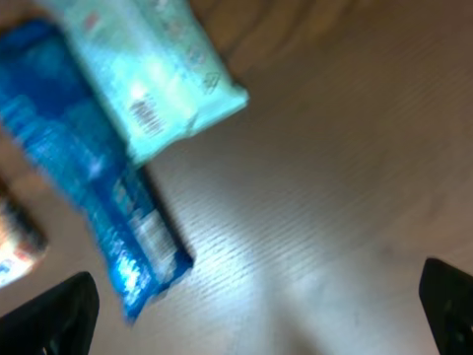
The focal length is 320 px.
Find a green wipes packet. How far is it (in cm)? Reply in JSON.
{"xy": [149, 60], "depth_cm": 18.0}
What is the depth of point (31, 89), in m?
0.175
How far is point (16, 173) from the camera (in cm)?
21.4
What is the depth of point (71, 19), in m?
0.182
